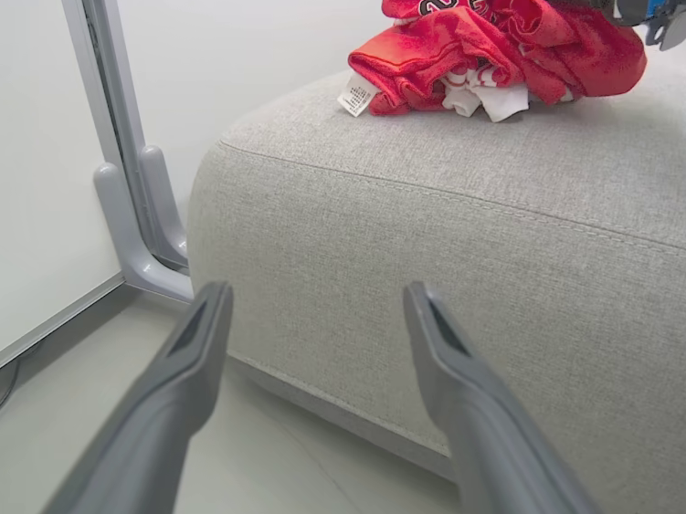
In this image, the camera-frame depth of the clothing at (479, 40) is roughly 30.6 cm.
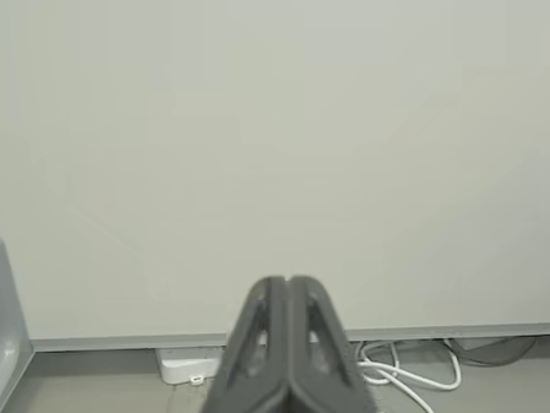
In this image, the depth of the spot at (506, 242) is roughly 79.2 cm.
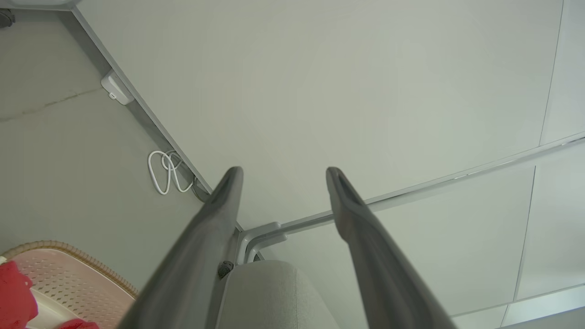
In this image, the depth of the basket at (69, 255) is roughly 31.9 cm.
